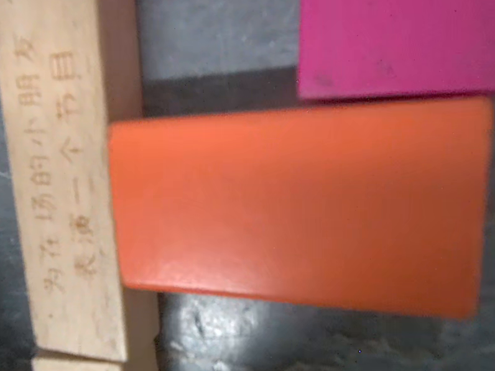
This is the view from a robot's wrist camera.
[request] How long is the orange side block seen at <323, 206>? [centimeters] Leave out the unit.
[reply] 6.0
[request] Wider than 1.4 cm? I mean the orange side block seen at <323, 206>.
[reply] yes
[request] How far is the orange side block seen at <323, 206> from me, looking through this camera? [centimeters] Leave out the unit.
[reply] 6.4
